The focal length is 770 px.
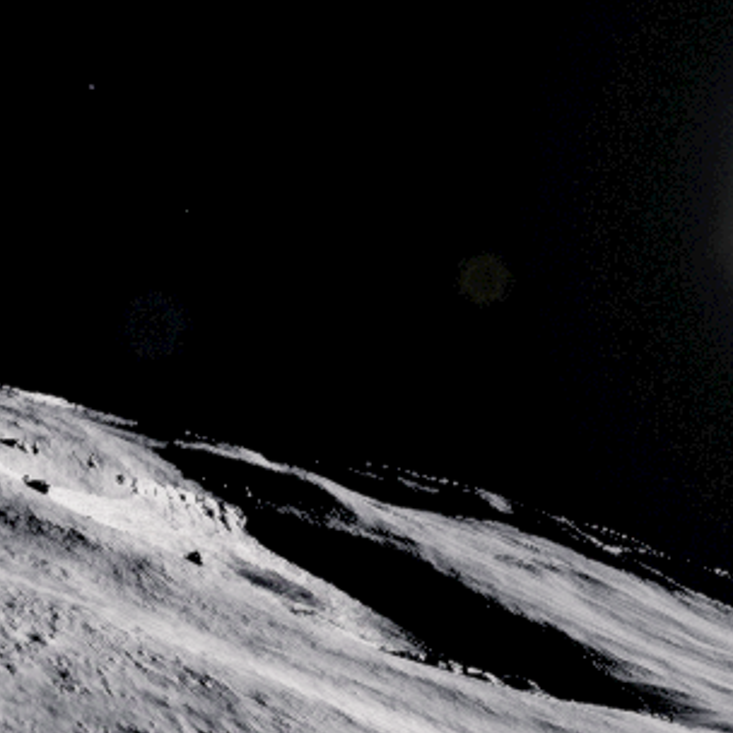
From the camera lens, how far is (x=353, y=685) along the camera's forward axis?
67.4 meters

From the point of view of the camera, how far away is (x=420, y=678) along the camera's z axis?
8241 cm

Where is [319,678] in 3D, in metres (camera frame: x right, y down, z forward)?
(-4.02, 25.01, 64.92)

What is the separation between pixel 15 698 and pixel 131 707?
5.36 m

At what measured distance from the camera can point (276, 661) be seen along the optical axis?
6606cm

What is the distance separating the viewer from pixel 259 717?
1617 inches

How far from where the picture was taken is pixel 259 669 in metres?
57.2

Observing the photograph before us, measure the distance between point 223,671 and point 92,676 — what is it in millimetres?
11695

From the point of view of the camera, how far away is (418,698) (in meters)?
72.6

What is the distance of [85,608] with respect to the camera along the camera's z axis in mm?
54550

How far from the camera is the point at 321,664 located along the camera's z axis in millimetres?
73567

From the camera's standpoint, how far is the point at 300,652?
250 ft

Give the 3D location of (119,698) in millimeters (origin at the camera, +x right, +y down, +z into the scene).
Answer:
(-11589, 15239, 36962)

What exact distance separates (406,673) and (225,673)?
38713 millimetres

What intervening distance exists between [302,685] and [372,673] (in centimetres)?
2224

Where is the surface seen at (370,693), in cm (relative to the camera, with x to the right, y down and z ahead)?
(8, 2679, 6669)
